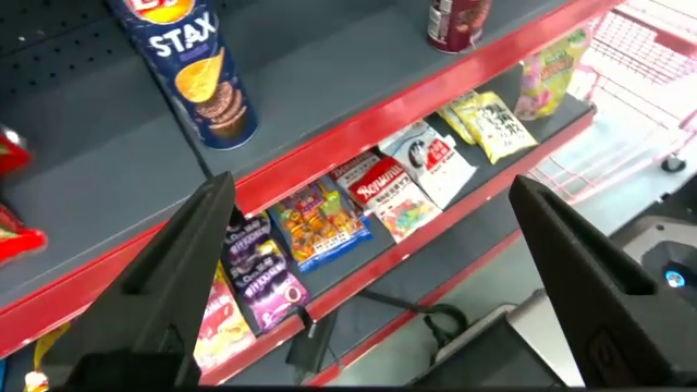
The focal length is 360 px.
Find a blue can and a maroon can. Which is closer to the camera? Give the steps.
Blue can: pixel (170, 26), depth ~ 26.3 cm
Maroon can: pixel (459, 32), depth ~ 40.4 cm
Depths: 26.3 < 40.4
Closer to the camera: blue can
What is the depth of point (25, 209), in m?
0.360
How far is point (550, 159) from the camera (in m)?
1.375
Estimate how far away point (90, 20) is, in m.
0.451
